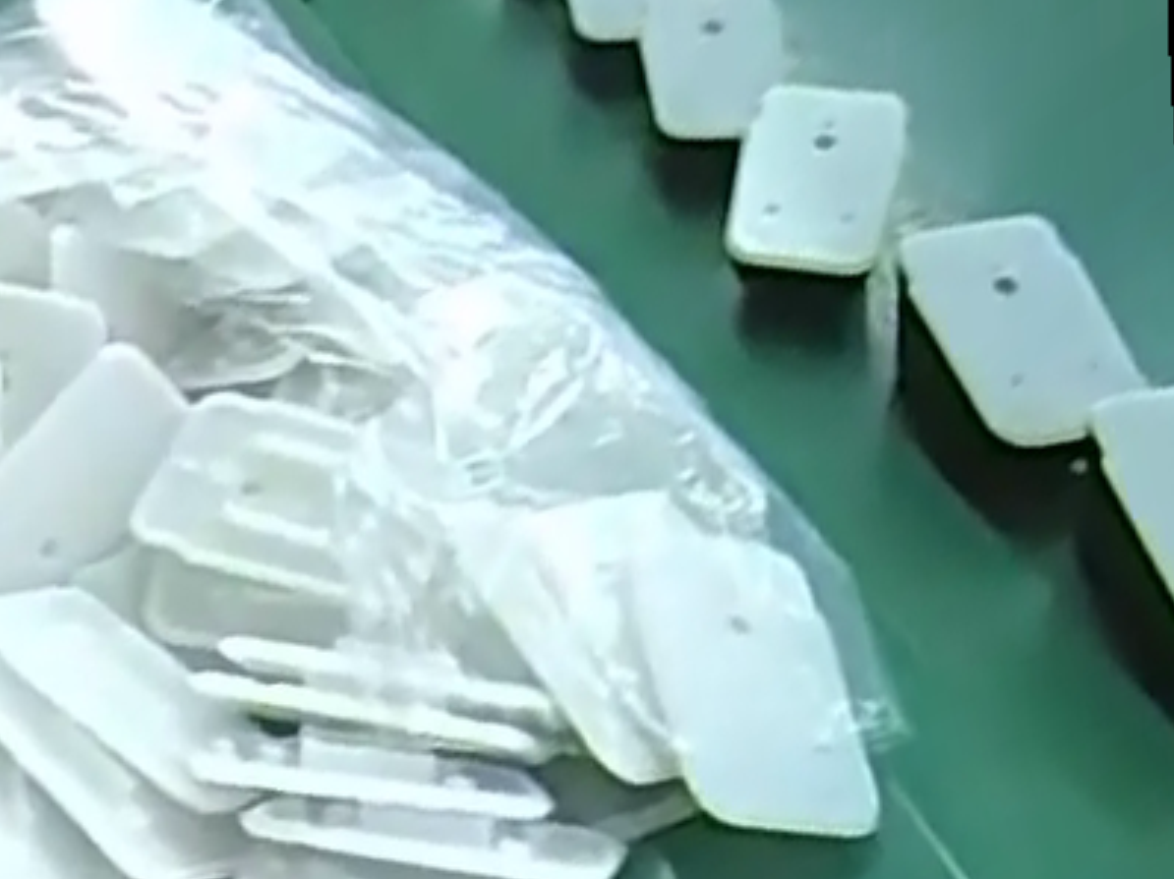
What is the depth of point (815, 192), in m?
0.49
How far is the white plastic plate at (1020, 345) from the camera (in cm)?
43.7
